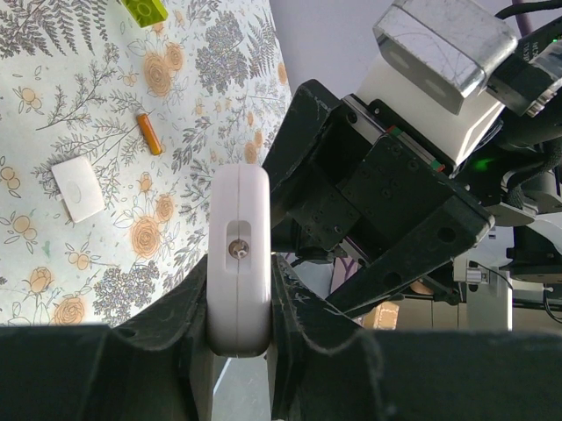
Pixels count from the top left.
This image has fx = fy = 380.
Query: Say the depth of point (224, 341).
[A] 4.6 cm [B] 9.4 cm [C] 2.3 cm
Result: B
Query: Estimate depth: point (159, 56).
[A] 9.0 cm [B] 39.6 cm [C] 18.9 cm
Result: B
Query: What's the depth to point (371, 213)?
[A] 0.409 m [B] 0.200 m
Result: B
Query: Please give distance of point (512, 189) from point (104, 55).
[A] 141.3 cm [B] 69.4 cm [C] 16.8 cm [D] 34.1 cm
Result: D
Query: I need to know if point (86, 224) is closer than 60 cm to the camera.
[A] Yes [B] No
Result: A
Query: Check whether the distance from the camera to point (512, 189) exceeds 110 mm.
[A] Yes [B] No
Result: A
